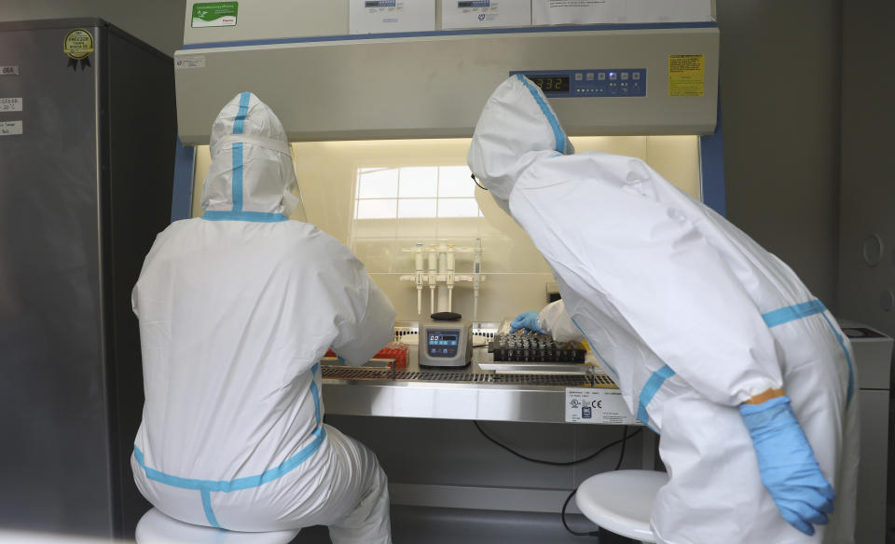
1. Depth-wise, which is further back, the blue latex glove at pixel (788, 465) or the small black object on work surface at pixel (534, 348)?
small black object on work surface
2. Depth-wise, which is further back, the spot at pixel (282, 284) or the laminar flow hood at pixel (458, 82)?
laminar flow hood at pixel (458, 82)
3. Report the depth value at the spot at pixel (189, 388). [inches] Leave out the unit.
60
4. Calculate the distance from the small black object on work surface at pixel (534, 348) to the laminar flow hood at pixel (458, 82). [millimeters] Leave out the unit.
686
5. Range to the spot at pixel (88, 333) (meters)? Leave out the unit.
1.95
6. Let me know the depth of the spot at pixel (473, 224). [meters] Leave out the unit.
2.31
